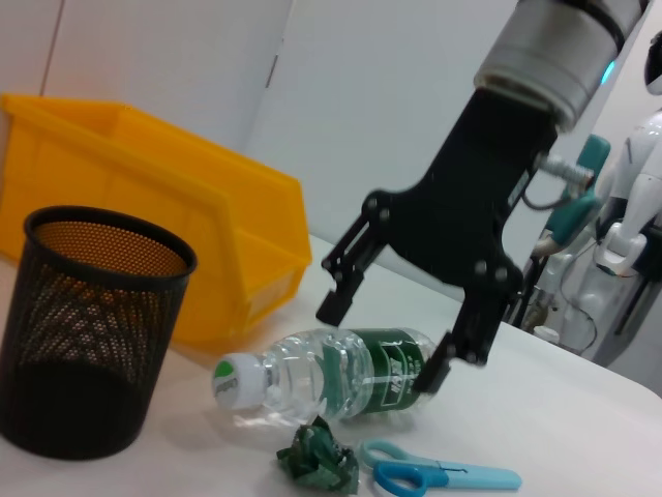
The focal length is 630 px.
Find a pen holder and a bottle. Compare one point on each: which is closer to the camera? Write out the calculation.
Pen holder: pixel (87, 330), depth ~ 29.5 cm
Bottle: pixel (331, 373), depth ~ 39.5 cm
Depths: 29.5 < 39.5
Closer: pen holder
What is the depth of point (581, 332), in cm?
178.0
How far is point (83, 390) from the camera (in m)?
0.307
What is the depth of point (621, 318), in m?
1.922
